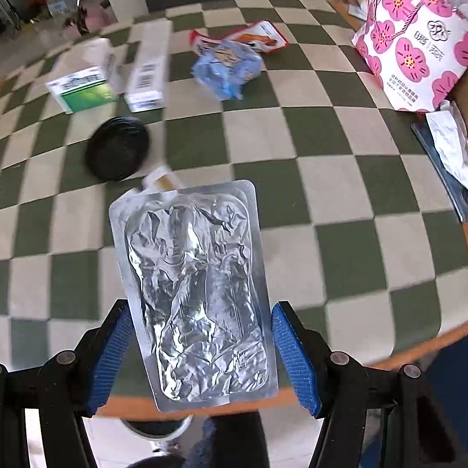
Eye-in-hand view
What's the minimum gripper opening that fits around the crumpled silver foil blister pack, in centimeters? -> 6.2 cm.
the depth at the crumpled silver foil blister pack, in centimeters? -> 11.2 cm.
